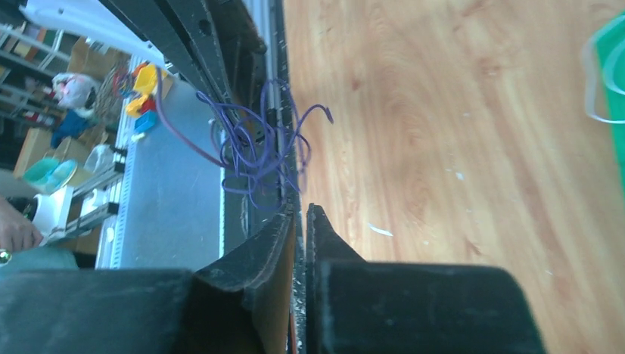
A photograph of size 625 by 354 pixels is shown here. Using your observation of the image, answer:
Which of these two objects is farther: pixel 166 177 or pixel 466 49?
pixel 166 177

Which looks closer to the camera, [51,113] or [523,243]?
[523,243]

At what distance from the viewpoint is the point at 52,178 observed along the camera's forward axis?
84.83 inches

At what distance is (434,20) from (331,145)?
0.685 feet

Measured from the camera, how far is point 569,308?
0.265 meters

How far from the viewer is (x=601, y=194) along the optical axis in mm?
272

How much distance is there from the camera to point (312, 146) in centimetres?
48.0

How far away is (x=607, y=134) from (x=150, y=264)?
0.713m

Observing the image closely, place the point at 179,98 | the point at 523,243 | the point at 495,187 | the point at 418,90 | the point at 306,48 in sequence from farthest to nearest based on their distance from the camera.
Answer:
the point at 179,98 > the point at 306,48 > the point at 418,90 > the point at 495,187 > the point at 523,243

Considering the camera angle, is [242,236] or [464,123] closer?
[464,123]

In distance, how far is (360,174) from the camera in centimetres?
41.7

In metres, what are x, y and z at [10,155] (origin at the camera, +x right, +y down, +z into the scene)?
(-3.844, -0.275, 4.063)

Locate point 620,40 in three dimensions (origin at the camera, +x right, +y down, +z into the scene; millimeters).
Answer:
(244, -108, 256)

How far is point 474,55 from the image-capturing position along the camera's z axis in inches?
14.57

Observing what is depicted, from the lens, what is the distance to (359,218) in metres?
0.401

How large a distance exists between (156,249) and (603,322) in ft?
2.169

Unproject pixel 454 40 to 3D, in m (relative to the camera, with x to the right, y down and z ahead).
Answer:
(0.172, -0.165, 0.390)

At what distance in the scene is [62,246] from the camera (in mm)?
940

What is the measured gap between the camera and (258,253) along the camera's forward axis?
0.088 metres

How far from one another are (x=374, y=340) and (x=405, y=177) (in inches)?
14.37

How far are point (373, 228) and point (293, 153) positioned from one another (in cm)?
17.9

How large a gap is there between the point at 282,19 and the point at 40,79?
186.86 inches

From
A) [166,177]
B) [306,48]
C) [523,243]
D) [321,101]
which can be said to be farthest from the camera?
[166,177]
